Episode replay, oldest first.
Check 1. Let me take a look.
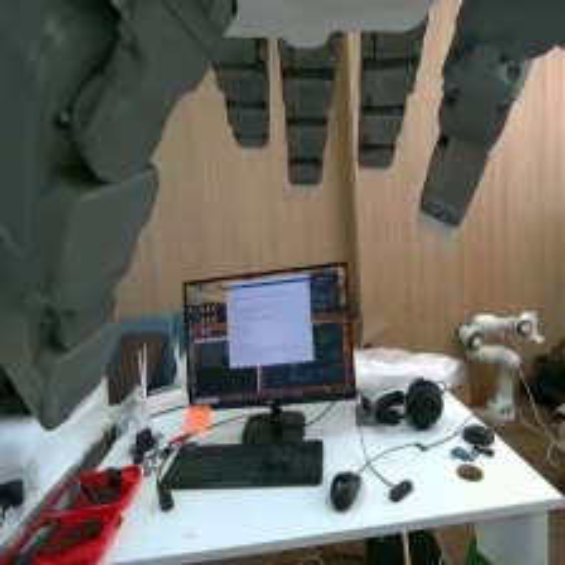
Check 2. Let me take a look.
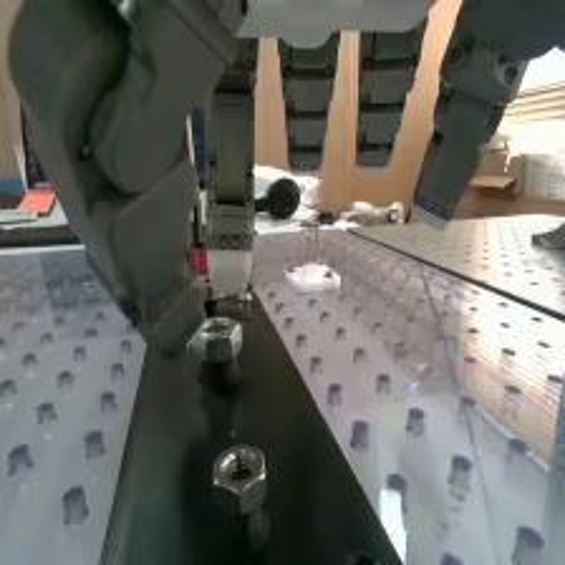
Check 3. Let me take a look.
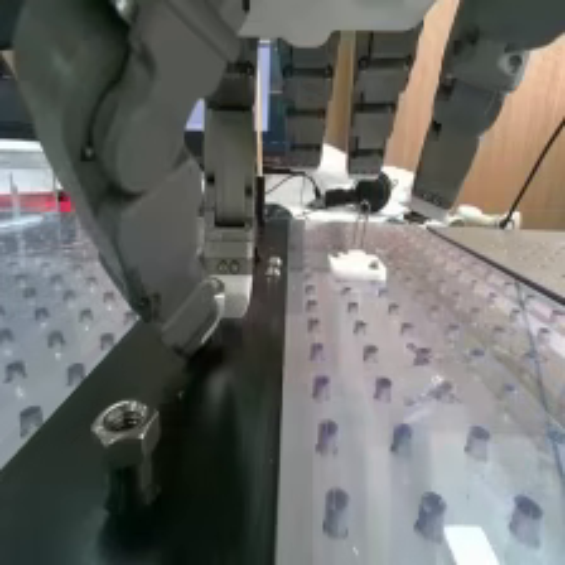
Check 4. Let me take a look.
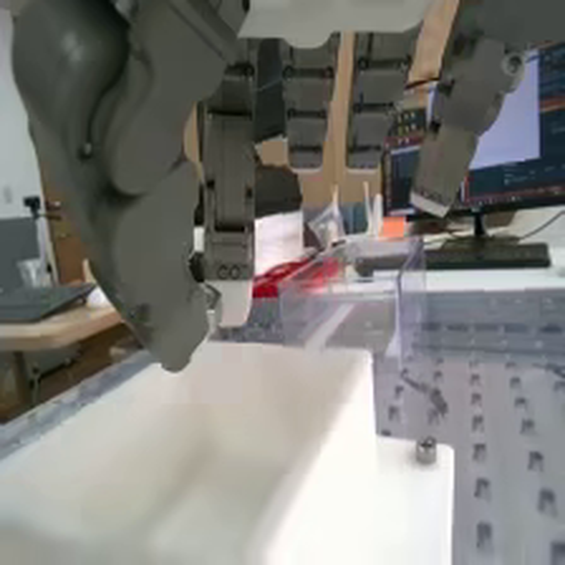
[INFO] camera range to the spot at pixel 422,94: 1.02 m.
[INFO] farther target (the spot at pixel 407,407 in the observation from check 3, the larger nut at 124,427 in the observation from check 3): The spot at pixel 407,407 in the observation from check 3.
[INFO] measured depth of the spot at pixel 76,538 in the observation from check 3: 0.07 m.
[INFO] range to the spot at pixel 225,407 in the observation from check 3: 0.11 m.
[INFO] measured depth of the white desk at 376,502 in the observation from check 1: 0.78 m.
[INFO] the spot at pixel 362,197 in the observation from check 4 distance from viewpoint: 2.71 m.
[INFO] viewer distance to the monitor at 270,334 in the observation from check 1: 1.08 m.
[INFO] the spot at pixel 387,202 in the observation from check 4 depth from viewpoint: 1.09 m.
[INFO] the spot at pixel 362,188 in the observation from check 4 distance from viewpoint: 2.70 m.
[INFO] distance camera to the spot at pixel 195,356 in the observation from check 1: 1.11 m.
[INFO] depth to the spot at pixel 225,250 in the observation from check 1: 2.69 m.
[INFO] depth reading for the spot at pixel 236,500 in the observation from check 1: 0.84 m.
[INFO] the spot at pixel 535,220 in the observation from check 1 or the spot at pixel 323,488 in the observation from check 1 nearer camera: The spot at pixel 323,488 in the observation from check 1.
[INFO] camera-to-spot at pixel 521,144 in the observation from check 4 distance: 0.89 m.
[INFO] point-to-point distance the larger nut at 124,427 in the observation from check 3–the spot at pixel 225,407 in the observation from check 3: 0.03 m.
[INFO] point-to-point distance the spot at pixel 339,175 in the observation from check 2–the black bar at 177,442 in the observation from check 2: 2.77 m.
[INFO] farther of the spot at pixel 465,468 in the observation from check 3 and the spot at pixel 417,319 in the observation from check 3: The spot at pixel 417,319 in the observation from check 3.
